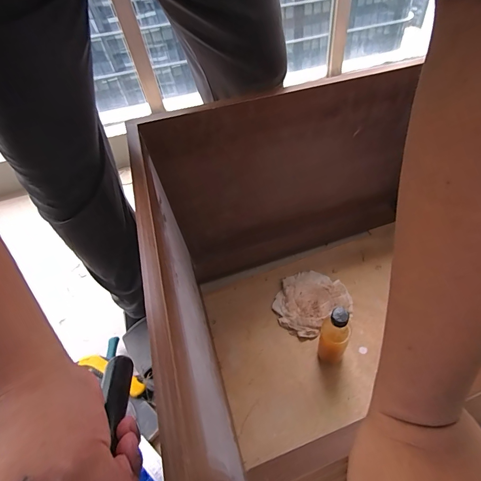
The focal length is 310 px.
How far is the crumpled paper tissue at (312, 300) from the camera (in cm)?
75.8
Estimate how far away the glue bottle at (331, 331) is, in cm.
60.9
